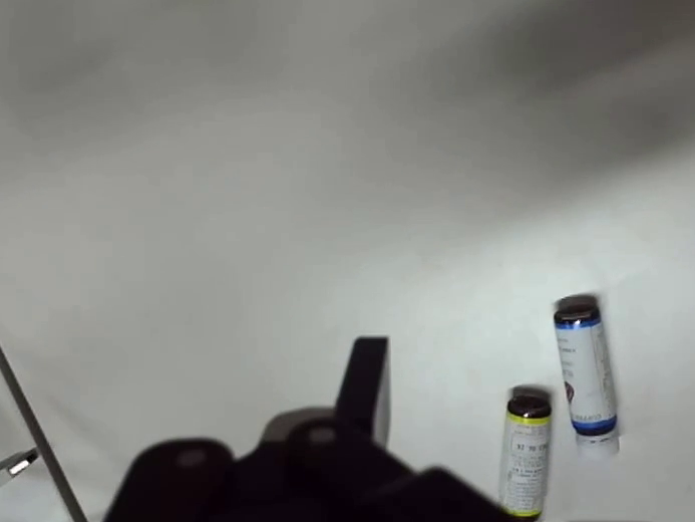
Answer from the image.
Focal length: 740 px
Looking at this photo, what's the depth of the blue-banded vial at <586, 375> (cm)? About 35.9 cm.
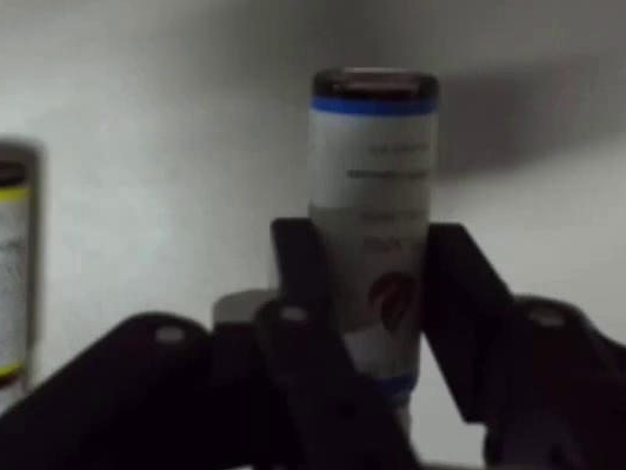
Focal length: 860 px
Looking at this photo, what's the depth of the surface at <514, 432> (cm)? About 12.5 cm.
